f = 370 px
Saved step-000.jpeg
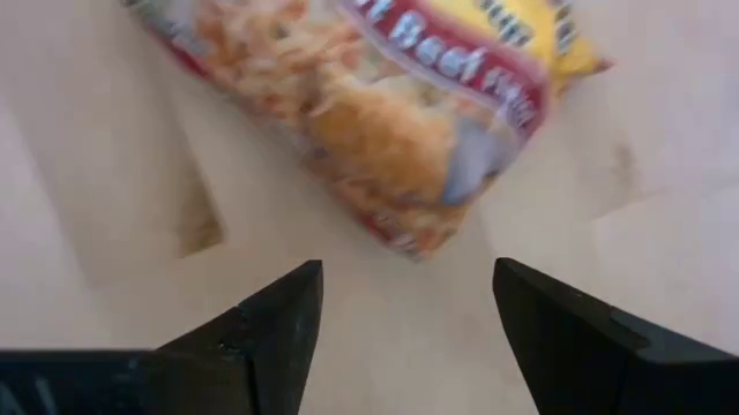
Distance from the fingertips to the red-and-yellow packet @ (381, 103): 2 inches.
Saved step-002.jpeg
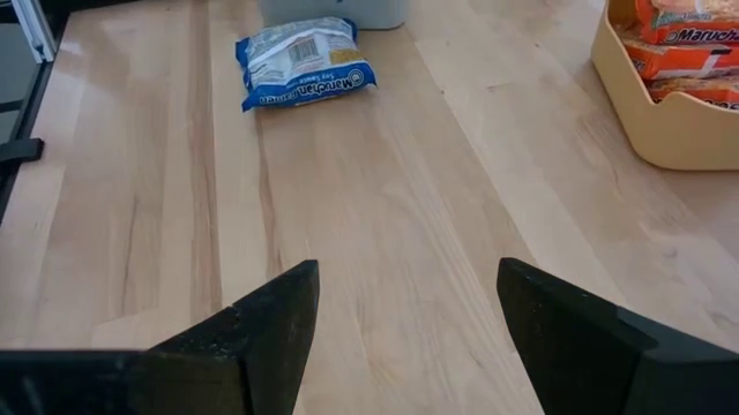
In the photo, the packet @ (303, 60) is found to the left of the gripper.
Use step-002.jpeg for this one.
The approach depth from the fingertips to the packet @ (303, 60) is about 12 inches.
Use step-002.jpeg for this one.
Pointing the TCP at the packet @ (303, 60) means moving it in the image up.
